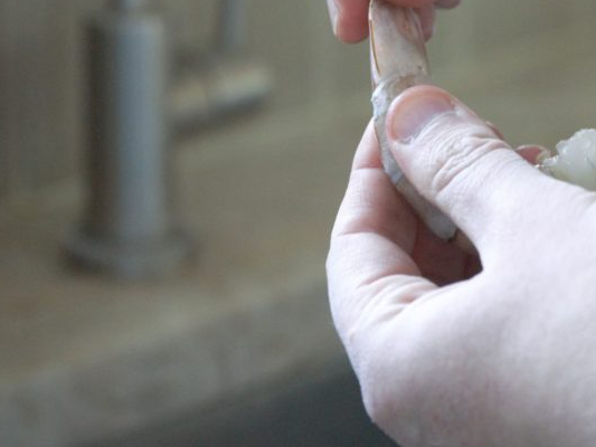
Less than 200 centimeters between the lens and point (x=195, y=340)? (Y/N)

Y

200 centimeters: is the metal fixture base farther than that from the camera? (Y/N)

N

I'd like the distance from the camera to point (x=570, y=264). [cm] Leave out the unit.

62.5

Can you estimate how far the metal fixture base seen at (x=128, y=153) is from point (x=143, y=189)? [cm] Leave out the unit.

1.7

